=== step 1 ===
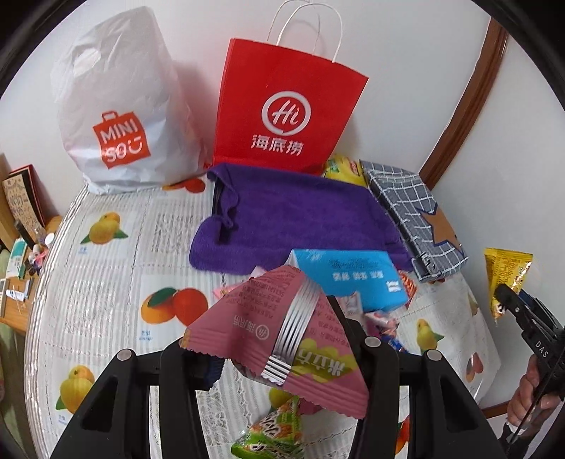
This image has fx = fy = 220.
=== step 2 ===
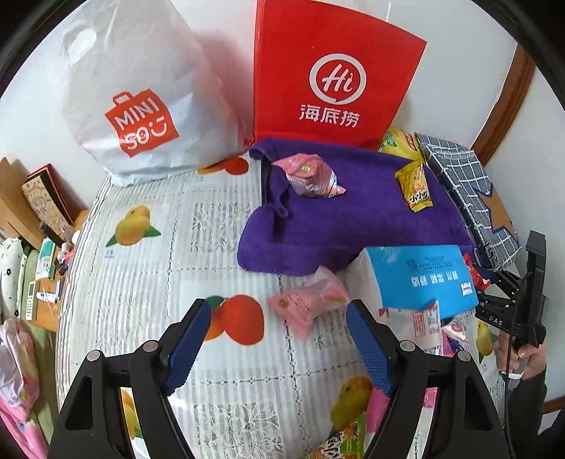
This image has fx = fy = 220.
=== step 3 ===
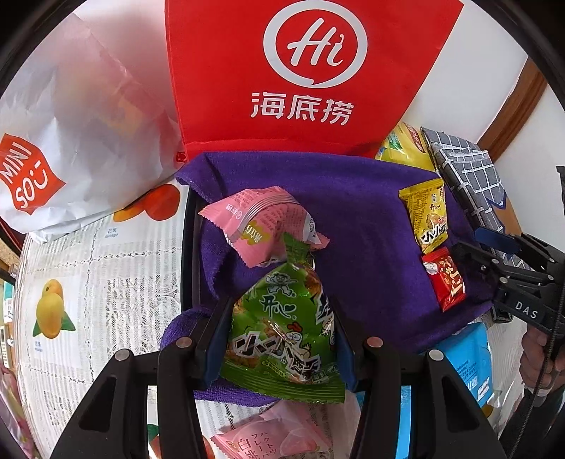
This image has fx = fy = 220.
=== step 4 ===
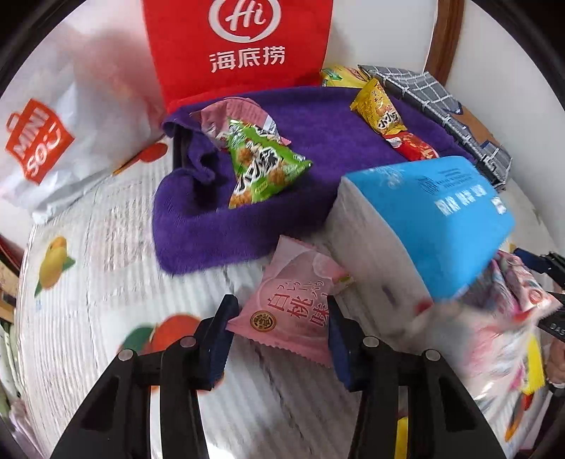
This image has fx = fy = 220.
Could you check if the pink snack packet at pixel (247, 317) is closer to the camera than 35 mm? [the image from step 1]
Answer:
no
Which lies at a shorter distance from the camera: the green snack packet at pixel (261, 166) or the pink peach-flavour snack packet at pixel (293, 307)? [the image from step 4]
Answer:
pink peach-flavour snack packet
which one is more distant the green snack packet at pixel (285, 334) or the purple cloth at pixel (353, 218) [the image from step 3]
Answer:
purple cloth
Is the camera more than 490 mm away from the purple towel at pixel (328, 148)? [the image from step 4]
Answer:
no
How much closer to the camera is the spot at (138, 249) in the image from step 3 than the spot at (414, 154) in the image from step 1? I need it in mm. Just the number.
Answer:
394
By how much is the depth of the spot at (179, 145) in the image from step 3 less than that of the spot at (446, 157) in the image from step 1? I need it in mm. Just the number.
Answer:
309
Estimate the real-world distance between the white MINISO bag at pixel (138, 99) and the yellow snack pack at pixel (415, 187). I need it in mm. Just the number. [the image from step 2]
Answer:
422
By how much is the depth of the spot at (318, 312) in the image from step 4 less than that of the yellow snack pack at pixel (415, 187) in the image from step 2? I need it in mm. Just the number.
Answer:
198
